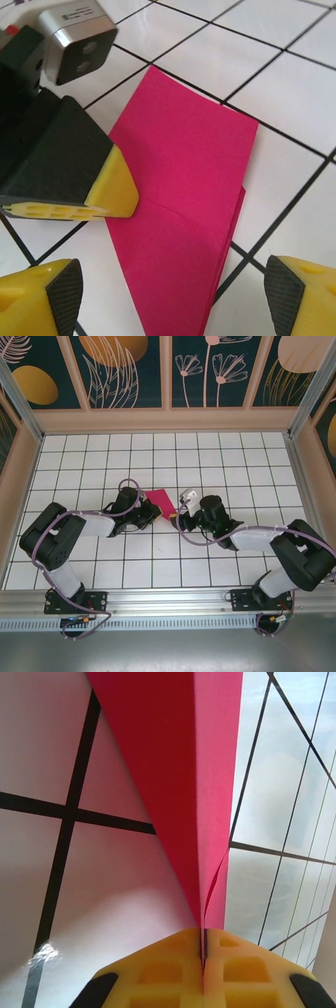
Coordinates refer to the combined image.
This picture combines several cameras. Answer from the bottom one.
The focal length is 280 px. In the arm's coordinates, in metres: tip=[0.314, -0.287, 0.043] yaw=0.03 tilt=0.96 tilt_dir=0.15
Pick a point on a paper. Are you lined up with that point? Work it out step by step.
Paper: at (180, 776)
Spot straight below the gripper: (135, 909)
Error right in the picture ≈ 0.013 m
Error up in the picture ≈ 0.053 m
Picture right, in the arm's axes = (cos(yaw), sin(yaw)) = (cos(0.03), sin(0.03)) = (1.000, 0.030)
Picture up, in the arm's axes = (-sin(yaw), cos(yaw)) = (-0.030, 1.000)
Move = error right × picture right + error up × picture up = 0.013 × (1.000, 0.030) + 0.053 × (-0.030, 1.000) = (0.011, 0.053) m
New position = tip + move = (0.314, -0.287) + (0.011, 0.053) = (0.325, -0.234) m
Distance to move = √(0.011² + 0.053²) = 0.054 m
Lined up (within 0.02 m)? 0.054 ≥ 0.02, so no
